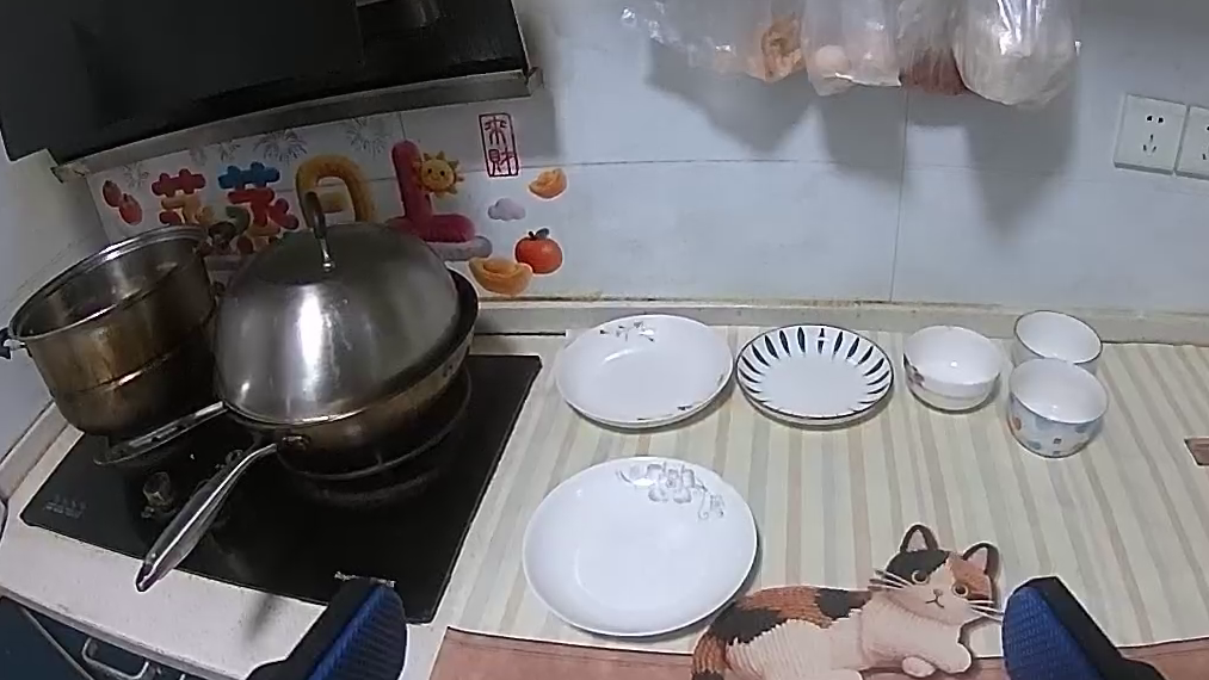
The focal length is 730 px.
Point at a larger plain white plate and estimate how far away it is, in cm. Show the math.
Pixel: (639, 546)
Edges: (523, 547), (756, 547)
Size in pixels = 756 - 523 = 233 px
Real size: about 21.9 cm
Depth = focal length * real size / size in pixels = 730 * 21.9 / 233 = 68.6 cm
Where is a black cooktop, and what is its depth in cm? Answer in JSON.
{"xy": [288, 536], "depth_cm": 69.1}
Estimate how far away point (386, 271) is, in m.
0.687
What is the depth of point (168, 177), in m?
0.898
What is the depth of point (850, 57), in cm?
64.1
